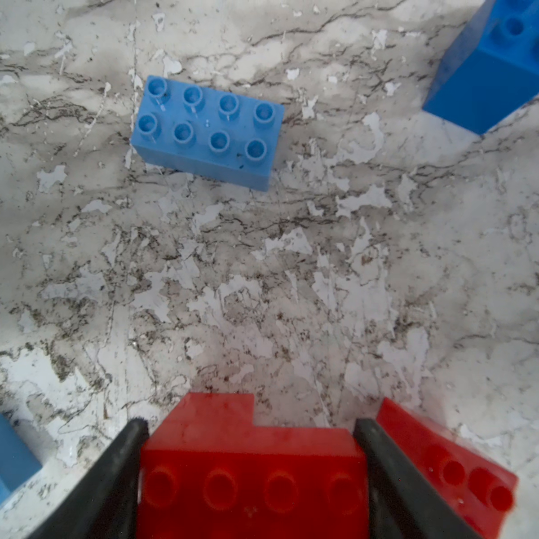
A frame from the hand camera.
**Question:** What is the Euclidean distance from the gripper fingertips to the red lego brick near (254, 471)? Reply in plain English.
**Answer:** Measured at the fingertips, my distance to the red lego brick near (254, 471) is 1.8 cm.

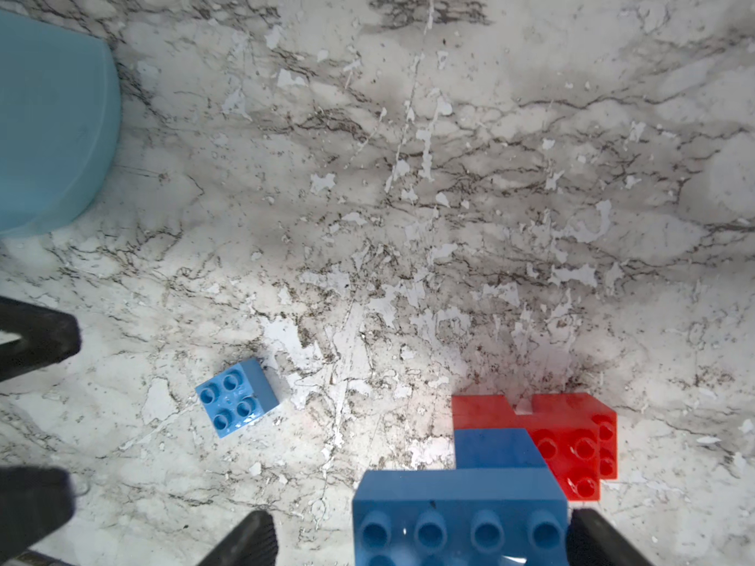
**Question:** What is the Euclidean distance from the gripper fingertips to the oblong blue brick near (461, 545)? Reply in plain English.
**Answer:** Measured at the fingertips, my distance to the oblong blue brick near (461, 545) is 1.6 cm.

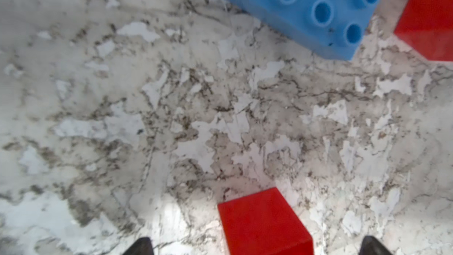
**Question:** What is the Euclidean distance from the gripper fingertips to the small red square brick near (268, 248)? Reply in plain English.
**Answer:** Measured at the fingertips, my distance to the small red square brick near (268, 248) is 0.7 cm.

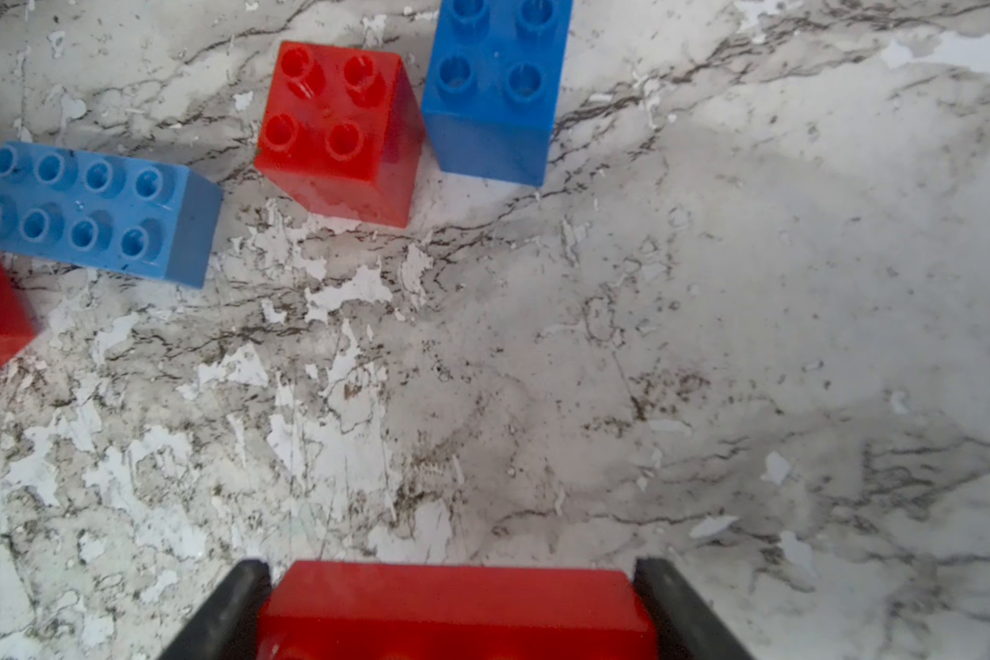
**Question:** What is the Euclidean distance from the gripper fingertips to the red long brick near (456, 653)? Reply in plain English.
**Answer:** Measured at the fingertips, my distance to the red long brick near (456, 653) is 3.1 cm.

